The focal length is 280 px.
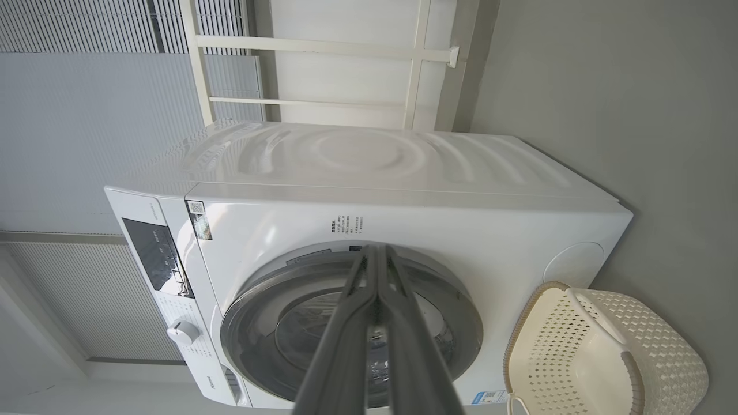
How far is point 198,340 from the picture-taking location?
0.552 m

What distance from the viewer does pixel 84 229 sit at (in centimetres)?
129.6

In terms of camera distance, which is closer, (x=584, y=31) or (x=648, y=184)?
(x=648, y=184)

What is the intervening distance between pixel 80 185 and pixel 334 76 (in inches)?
48.22

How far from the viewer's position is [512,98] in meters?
0.785

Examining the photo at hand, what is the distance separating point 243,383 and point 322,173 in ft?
1.749

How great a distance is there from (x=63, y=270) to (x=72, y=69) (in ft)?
3.445

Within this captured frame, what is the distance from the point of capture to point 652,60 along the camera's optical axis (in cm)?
39.8

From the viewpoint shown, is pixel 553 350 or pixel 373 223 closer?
pixel 373 223

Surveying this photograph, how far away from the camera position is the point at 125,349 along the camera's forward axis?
1.686 metres

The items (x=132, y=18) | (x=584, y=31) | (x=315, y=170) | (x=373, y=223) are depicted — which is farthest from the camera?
(x=132, y=18)

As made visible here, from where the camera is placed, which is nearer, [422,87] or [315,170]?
[315,170]

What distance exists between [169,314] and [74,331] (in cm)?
187.2

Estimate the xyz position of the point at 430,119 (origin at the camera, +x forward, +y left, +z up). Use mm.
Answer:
(1150, -250, 357)

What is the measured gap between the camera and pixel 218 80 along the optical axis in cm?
101.8

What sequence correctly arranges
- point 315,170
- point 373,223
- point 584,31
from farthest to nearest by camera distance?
point 584,31 → point 315,170 → point 373,223

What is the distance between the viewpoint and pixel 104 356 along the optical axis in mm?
1715

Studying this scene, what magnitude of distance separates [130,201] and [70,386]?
2228 mm

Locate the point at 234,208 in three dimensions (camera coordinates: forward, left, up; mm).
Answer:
(385, 185, -3)

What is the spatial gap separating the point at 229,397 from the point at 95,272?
1.283m

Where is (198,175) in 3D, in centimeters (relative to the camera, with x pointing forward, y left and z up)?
(42.5, 26.1, 4.7)

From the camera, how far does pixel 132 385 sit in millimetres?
1632

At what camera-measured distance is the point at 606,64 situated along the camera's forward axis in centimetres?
48.5
